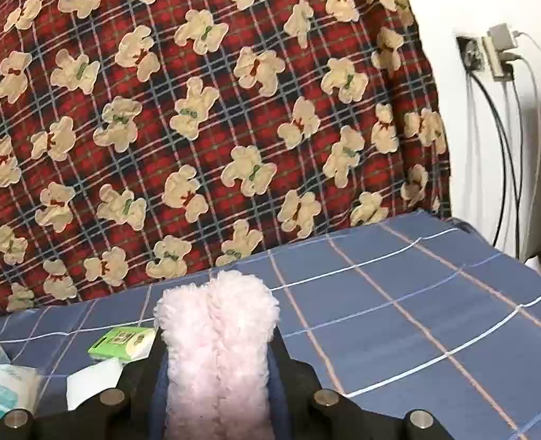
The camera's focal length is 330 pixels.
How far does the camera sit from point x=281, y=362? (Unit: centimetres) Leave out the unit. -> 9.3
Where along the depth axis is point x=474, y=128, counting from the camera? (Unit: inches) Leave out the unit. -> 20.5
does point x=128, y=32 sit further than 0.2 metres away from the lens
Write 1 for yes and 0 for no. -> 1
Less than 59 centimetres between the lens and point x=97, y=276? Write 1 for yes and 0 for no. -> 1
